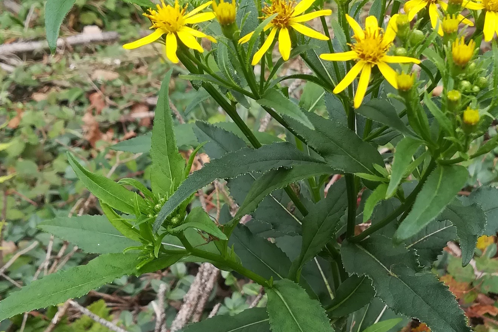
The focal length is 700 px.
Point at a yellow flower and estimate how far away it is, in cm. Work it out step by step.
Position in the image: (369, 56)
Edges: (354, 102), (392, 17)
Span in pixels = √((392 - 354)² + (102 - 17)²) = 93 px
Real span ≈ 4.9 cm
Distance from the camera = focal length × real span / span in pixels = 700 × 4.9 / 93 = 36.9 cm
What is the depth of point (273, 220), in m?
0.495
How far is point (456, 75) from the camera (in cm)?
35.4
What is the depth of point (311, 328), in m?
0.386
